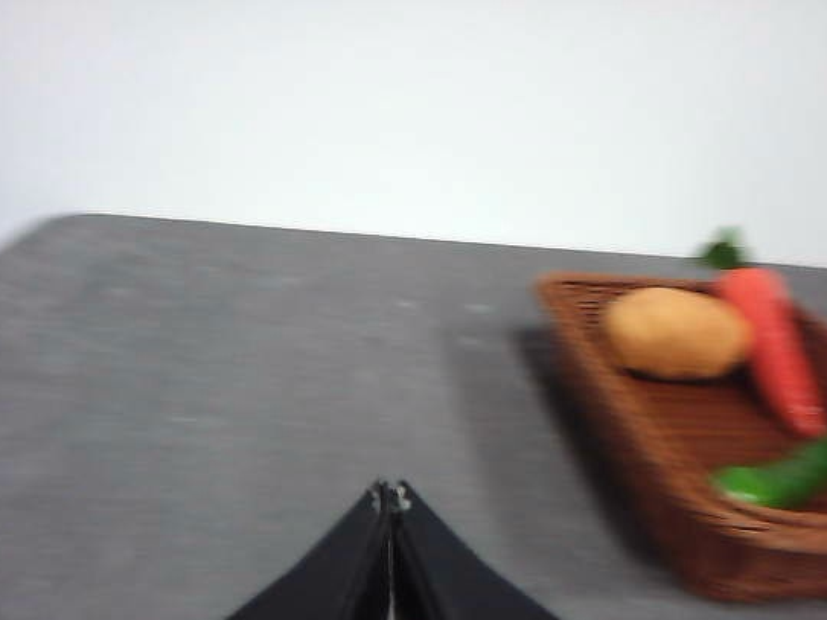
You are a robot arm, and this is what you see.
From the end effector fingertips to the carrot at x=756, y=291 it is 44 centimetres.
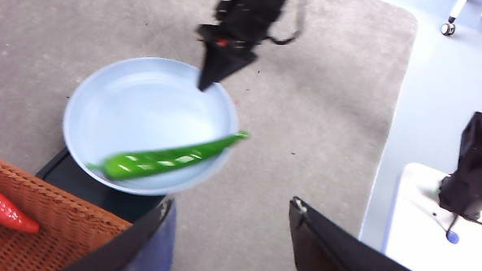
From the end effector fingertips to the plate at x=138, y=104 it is 37 centimetres.
